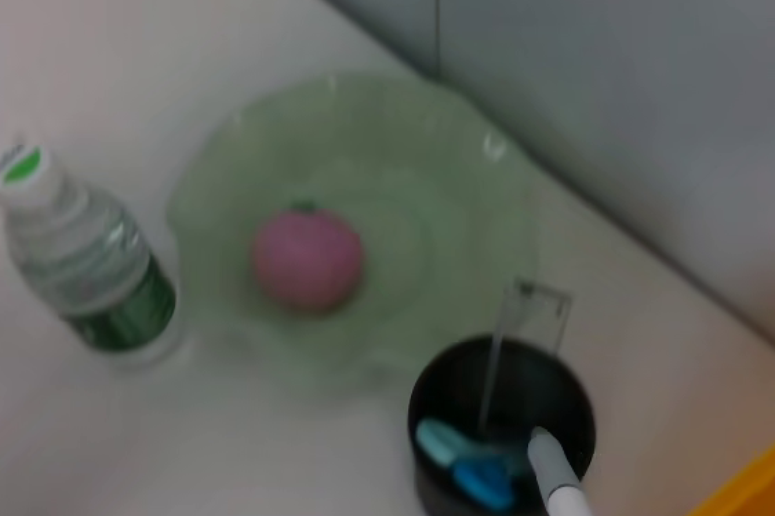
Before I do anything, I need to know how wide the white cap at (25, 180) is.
3 centimetres
